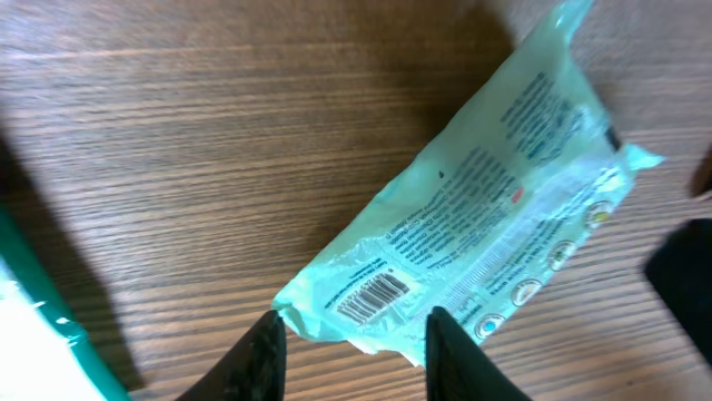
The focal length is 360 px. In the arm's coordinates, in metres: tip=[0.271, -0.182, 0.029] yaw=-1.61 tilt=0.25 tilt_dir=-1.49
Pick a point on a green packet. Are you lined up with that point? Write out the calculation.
Green packet: pixel (537, 168)
Going straight down, the gripper lands at: (334, 271)
Gap right in the image ≈ 0.064 m
Gap up in the image ≈ 0.034 m
Image right, in the arm's axes = (cos(yaw), sin(yaw)) = (cos(-1.61), sin(-1.61)) = (-0.039, -0.999)
Image up, in the arm's axes = (-sin(yaw), cos(yaw)) = (0.999, -0.039)
Move = gap right × image right + gap up × image up = 0.064 × (-0.039, -0.999) + 0.034 × (0.999, -0.039) = (0.031, -0.065) m
Goal = tip + move = (0.271, -0.182) + (0.031, -0.065) = (0.302, -0.247) m
Distance to move = √(0.031² + (-0.065)²) = 0.072 m
Lined up (within 0.02 m)? 0.072 ≥ 0.02, so no
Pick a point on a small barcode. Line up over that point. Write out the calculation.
Small barcode: pixel (384, 289)
Going straight down, the gripper lands at: (334, 271)
Gap right in the image ≈ 0.016 m
Gap up in the image ≈ -0.007 m
Image right, in the arm's axes = (cos(yaw), sin(yaw)) = (cos(-1.61), sin(-1.61)) = (-0.039, -0.999)
Image up, in the arm's axes = (-sin(yaw), cos(yaw)) = (0.999, -0.039)
Move = gap right × image right + gap up × image up = 0.016 × (-0.039, -0.999) + (-0.007) × (0.999, -0.039) = (-0.008, -0.016) m
Goal = tip + move = (0.271, -0.182) + (-0.008, -0.016) = (0.263, -0.198) m
Distance to move = √((-0.008)² + (-0.016)²) = 0.018 m
Already lined up (within 0.02 m)? 0.018 < 0.02, so yes
